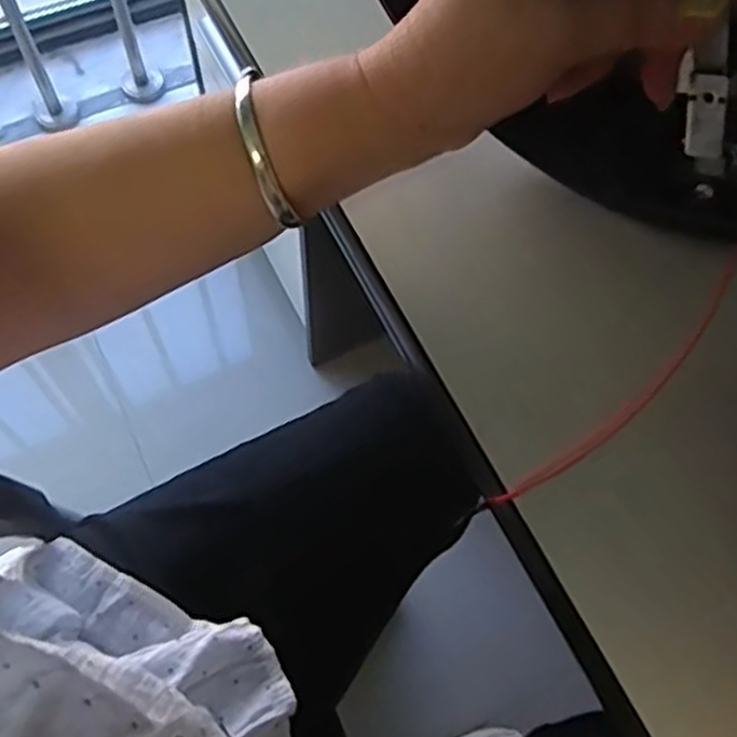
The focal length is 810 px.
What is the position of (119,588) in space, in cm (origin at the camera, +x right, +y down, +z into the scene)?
(-14.0, 12.2, 45.9)

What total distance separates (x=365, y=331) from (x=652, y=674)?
2.781ft

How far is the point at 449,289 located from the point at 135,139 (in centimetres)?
13.9

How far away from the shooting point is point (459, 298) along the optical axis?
33.9 centimetres

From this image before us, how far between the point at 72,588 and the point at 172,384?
5.404 ft

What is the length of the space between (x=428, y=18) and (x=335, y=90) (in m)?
0.04

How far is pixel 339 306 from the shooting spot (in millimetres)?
1096

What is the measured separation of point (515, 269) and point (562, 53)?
4.17 inches

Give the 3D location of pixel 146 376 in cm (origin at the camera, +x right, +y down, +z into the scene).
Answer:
(-56.3, 1.4, 203.6)

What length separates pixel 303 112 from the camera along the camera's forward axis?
0.894 ft

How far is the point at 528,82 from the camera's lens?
0.856 feet

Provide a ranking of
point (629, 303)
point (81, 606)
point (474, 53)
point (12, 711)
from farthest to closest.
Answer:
point (81, 606)
point (629, 303)
point (474, 53)
point (12, 711)

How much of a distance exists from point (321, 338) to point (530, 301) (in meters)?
0.78

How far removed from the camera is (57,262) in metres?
0.29

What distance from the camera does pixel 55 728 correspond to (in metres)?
0.24

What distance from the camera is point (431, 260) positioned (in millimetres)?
341

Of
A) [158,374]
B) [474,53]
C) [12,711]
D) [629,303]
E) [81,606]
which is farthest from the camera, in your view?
[158,374]

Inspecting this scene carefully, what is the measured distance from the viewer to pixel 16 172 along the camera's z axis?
0.937ft

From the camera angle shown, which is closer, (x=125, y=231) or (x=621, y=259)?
(x=125, y=231)

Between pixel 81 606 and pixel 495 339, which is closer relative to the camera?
pixel 495 339

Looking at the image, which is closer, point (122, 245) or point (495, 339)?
point (122, 245)

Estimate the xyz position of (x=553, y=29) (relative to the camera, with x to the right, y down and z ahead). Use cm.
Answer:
(5.7, -10.6, 24.5)

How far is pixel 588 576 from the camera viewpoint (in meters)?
0.30
